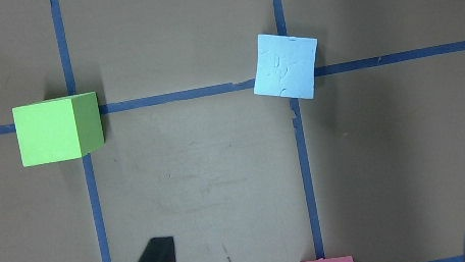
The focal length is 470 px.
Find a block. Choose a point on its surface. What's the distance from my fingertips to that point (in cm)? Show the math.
Where the fingertips would meet: pixel (316, 244), depth ≈ 16.0 cm
Block: pixel (58, 129), depth ≈ 47.0 cm
Forward = object depth - fingertip depth = 47.0 - 16.0 = 31.0 cm
Right of the fingertips ≈ -23.3 cm
Down from the fingertips ≈ -0.3 cm
Straight-line distance = √(forward² + right² + down²) = √(31.0² + (-23.3)² + (-0.3)²) = 38.8 cm
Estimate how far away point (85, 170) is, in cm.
53.4
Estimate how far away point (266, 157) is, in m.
0.531
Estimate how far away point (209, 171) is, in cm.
53.2
